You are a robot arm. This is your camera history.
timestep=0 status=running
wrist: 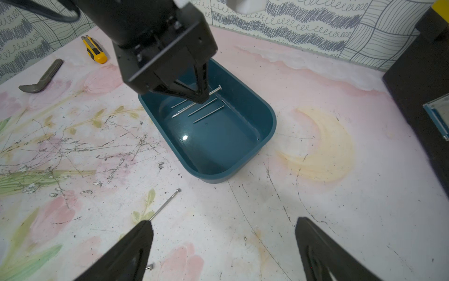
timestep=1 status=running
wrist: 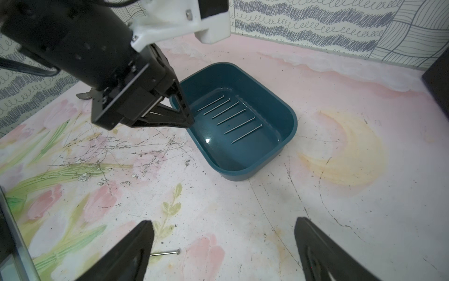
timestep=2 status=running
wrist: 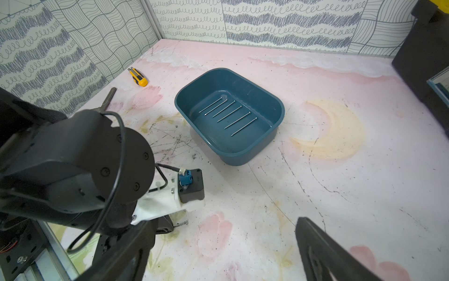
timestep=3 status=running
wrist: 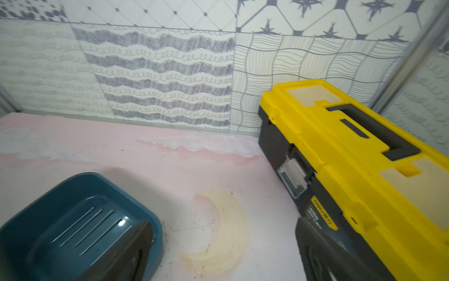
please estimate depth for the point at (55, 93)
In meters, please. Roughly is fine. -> 0.53m.
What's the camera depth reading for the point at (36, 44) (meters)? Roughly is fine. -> 0.44m.
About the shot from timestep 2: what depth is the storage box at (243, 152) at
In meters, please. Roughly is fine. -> 0.27m.
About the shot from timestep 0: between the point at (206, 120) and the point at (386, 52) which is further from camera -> The point at (386, 52).
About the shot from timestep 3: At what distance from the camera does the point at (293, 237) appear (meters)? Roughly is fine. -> 0.31m.
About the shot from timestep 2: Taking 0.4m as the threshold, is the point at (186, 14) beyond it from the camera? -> Yes.
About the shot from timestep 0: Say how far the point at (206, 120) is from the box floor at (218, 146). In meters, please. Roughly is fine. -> 0.07m.
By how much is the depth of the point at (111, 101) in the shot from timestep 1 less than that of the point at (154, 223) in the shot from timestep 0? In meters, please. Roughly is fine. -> 0.11m.
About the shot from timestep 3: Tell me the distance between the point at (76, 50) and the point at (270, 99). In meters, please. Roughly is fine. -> 0.55m.
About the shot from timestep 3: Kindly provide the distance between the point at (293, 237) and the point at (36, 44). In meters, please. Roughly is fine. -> 0.80m.
